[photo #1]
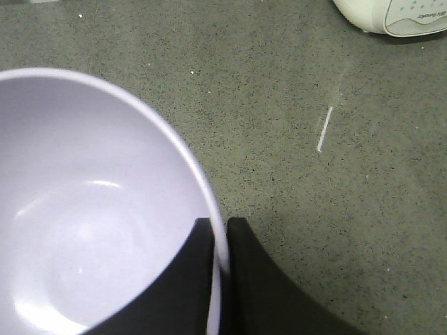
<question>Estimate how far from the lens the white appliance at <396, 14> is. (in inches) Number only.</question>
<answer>19.7</answer>
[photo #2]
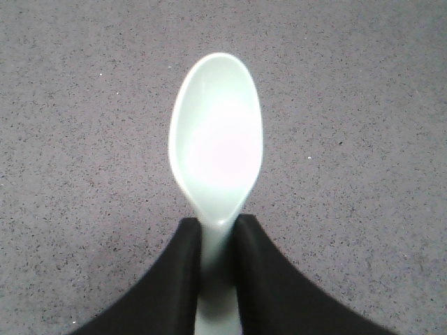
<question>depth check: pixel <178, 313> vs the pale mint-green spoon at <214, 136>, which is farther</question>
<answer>pale mint-green spoon at <214, 136></answer>
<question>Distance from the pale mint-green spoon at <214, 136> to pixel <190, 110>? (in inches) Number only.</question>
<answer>0.5</answer>
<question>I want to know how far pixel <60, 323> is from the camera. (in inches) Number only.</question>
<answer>13.0</answer>
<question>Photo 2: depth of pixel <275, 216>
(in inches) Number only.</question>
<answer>16.2</answer>
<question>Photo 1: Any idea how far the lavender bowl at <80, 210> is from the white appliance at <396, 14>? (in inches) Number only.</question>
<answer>20.4</answer>
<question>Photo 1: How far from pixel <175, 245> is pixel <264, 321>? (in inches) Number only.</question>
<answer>3.7</answer>
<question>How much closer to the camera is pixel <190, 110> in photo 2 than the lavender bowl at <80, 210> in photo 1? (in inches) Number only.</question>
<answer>2.0</answer>
